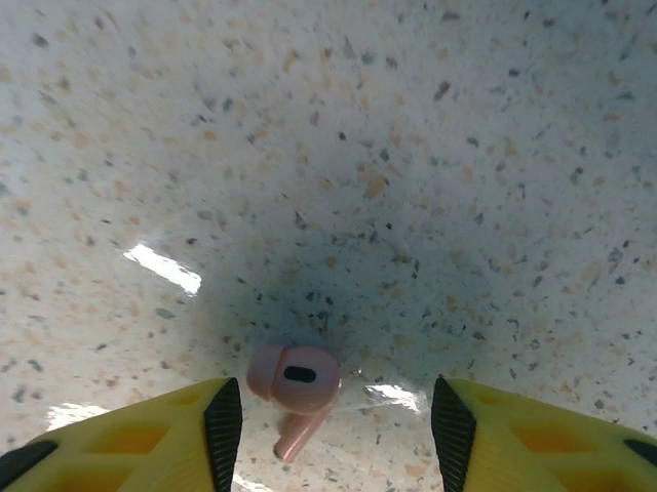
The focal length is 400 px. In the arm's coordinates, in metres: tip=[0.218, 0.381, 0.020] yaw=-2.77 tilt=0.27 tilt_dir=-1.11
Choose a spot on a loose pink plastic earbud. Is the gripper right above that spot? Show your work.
Loose pink plastic earbud: pixel (295, 381)
Where the gripper would land: (335, 399)
Gap right in the image ≈ -0.009 m
Gap up in the image ≈ 0.007 m
Image right, in the arm's axes = (cos(yaw), sin(yaw)) = (cos(-2.77), sin(-2.77)) = (-0.932, -0.363)
Image up, in the arm's axes = (-sin(yaw), cos(yaw)) = (0.363, -0.932)
Move = gap right × image right + gap up × image up = -0.009 × (-0.932, -0.363) + 0.007 × (0.363, -0.932) = (0.011, -0.003) m
Goal = tip + move = (0.218, 0.381) + (0.011, -0.003) = (0.229, 0.378) m
Distance to move = √(0.011² + (-0.003)²) = 0.011 m
Lined up (within 0.02 m)? 0.011 < 0.02, so yes
